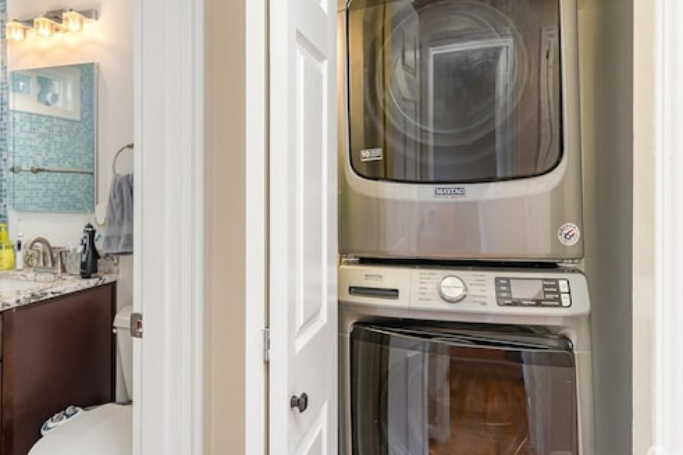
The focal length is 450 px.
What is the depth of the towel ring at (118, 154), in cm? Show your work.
Endpoints: (132, 142), (112, 171)
Actual span ≈ 17.0 cm
Span in the image = √((132 - 112)² + (171 - 142)²) = 35 px
Distance from the camera = focal length × actual span / span in the image = 450 × 17.0 / 35 = 218.6 cm
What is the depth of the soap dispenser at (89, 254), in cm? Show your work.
Endpoints: (90, 223), (89, 277)
Actual span ≈ 25.3 cm
Span in the image = √((90 - 89)² + (277 - 223)²) = 54 px
Distance from the camera = focal length × actual span / span in the image = 450 × 25.3 / 54 = 210.8 cm
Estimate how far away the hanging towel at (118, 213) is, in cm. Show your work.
Endpoints: (118, 173), (118, 255)
Actual span ≈ 35.7 cm
Span in the image = 255 - 173 = 82 px
Distance from the camera = focal length × actual span / span in the image = 450 × 35.7 / 82 = 195.9 cm
